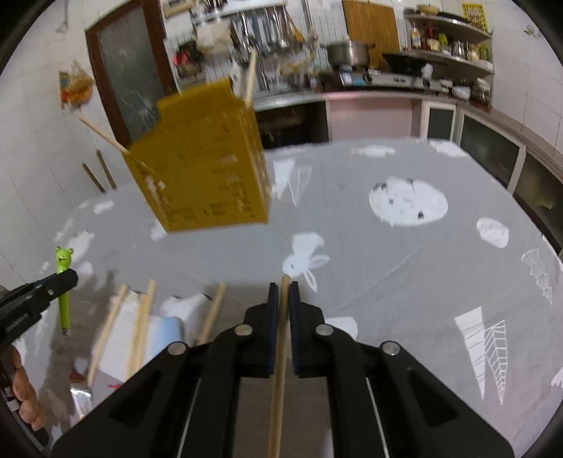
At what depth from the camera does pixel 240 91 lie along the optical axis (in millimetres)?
1159

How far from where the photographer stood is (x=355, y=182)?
277 mm

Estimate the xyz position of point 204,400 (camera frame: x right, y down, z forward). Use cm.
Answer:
(-2.0, 4.3, 4.0)

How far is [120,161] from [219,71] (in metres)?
1.06

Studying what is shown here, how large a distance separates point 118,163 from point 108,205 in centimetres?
142.9

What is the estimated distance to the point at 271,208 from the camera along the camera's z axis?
0.27 metres

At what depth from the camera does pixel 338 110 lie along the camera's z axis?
897mm

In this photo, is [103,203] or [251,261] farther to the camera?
[103,203]

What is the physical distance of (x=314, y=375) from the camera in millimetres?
62

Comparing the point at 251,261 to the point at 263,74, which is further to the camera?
the point at 263,74

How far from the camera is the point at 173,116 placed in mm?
228

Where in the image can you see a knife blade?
(81, 398)

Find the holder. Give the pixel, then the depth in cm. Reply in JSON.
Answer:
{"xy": [204, 166], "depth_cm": 20.4}

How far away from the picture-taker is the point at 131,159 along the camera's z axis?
0.19 m

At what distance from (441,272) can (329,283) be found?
111mm

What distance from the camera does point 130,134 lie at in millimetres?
1237

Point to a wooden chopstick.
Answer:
(278, 370)

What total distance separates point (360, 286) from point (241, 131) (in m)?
0.17

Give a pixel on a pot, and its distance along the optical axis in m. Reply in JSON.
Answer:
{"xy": [347, 53], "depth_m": 0.811}

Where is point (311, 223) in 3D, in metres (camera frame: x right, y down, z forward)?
(0.032, -0.009, 0.237)

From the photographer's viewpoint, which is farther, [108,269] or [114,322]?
[108,269]
